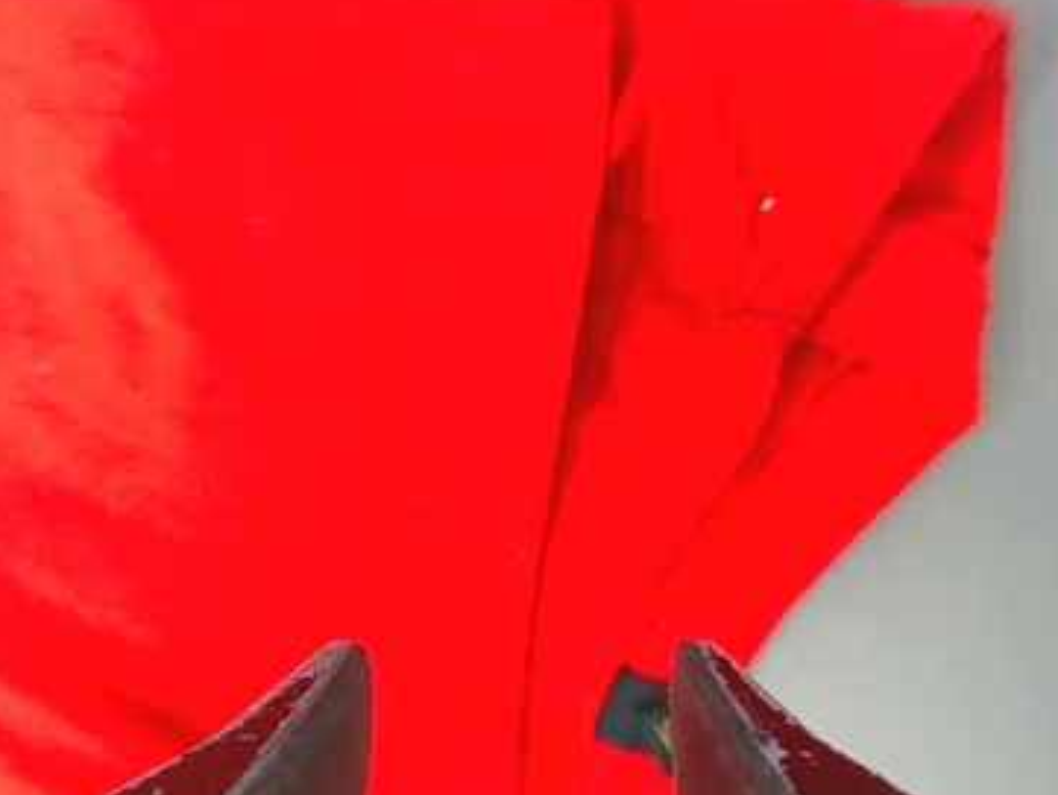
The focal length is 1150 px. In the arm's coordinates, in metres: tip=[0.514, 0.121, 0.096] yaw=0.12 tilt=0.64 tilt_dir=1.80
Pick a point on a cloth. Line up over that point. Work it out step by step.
Cloth: pixel (153, 291)
Going straight down, the gripper lands at: (549, 540)
Offset right in the image ≈ -0.067 m
Offset up in the image ≈ 0.044 m
Image right, in the arm's axes = (cos(yaw), sin(yaw)) = (cos(0.12), sin(0.12)) = (0.993, 0.120)
Image up, in the arm's axes = (-sin(yaw), cos(yaw)) = (-0.120, 0.993)
Move = offset right × image right + offset up × image up = -0.067 × (0.993, 0.120) + 0.044 × (-0.120, 0.993) = (-0.072, 0.036) m
Target = tip + move = (0.514, 0.121) + (-0.072, 0.036) = (0.442, 0.157) m
Distance to move = √((-0.072)² + 0.036²) = 0.080 m
Lined up before moving (within 0.02 m)? 0.080 ≥ 0.02, so no
